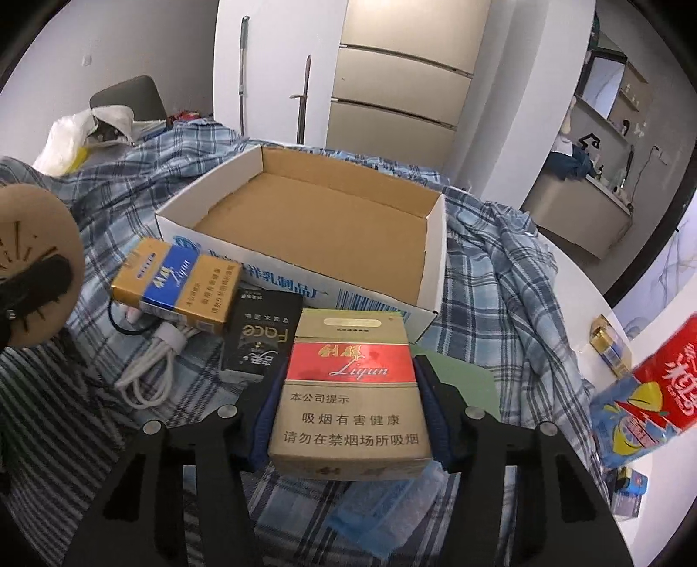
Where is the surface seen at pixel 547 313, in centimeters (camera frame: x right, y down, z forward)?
(17.6, 2.0, 18.8)

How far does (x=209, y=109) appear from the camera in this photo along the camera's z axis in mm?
2418

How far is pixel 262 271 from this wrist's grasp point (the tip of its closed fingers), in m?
0.095

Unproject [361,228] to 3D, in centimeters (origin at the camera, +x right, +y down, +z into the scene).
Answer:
(1.4, -6.5, 27.2)

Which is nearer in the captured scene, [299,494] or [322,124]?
[299,494]

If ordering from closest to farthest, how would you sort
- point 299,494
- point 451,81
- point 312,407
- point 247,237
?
point 312,407 → point 299,494 → point 247,237 → point 451,81

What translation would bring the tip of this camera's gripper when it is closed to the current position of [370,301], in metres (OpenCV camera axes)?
(0.013, -0.030, 0.042)

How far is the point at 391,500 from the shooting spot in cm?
10.1

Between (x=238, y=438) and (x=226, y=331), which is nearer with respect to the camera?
(x=238, y=438)

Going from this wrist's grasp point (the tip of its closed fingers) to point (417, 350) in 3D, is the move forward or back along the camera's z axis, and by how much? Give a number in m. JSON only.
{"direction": "forward", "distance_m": 0.057}

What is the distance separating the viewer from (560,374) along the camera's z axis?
5.80 inches

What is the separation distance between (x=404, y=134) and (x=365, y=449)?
112.3 centimetres

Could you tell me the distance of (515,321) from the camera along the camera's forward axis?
0.686 ft

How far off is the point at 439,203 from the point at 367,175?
9.0 centimetres

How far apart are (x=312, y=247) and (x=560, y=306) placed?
0.311 m

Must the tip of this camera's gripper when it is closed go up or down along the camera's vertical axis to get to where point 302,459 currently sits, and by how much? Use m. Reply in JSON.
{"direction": "down", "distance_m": 0.018}

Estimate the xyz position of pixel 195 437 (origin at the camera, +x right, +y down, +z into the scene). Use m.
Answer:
(-0.049, 0.046, 0.066)

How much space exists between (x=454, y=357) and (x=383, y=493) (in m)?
0.120

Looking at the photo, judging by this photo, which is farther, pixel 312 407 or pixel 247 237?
pixel 247 237

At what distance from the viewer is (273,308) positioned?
0.169 m

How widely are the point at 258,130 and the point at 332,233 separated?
1.655 meters

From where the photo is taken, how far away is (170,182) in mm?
280

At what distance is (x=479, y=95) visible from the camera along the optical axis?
108.3 centimetres

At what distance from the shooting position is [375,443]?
7.9cm

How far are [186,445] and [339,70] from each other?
115.1 cm

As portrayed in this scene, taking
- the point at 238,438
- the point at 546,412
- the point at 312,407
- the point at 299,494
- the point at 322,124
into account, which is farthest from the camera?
the point at 322,124

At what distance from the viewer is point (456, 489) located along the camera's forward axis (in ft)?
0.410
